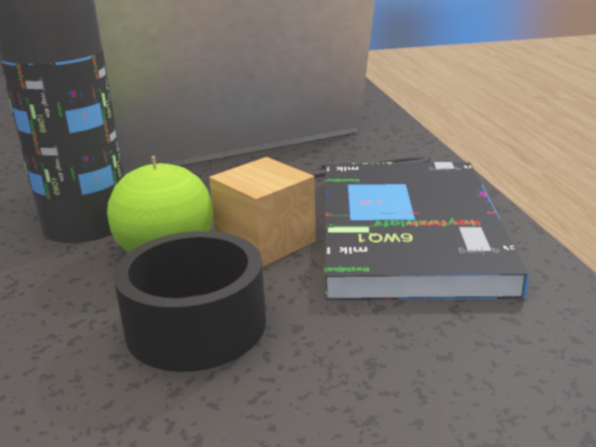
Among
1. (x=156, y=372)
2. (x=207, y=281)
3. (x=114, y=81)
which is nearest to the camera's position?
(x=156, y=372)

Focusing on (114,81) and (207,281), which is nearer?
(207,281)

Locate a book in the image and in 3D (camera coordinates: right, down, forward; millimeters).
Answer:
(415, 235), at (91, 9, 504)

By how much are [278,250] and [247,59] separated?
0.780 ft

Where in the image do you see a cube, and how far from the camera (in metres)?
[265, 207], 0.491 metres

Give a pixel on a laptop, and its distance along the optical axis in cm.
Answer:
[231,74], 66.2 cm

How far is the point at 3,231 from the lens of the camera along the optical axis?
1.899 ft

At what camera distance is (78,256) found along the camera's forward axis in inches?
21.02

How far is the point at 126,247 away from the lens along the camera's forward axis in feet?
1.626

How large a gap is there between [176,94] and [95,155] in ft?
0.475

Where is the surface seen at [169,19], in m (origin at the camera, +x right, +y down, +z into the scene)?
(-0.117, -0.187, 0.603)

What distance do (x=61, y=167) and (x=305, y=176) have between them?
19.3 centimetres

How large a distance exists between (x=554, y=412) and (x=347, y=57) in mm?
461

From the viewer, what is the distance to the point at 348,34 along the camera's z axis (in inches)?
27.26

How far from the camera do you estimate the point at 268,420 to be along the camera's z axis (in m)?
0.363

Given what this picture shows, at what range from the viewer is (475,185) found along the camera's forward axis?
583mm

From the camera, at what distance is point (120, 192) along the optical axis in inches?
19.30

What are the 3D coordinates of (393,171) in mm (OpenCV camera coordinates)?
(91, -49, 618)

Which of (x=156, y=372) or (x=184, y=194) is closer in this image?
(x=156, y=372)

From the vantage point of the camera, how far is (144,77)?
62.5cm
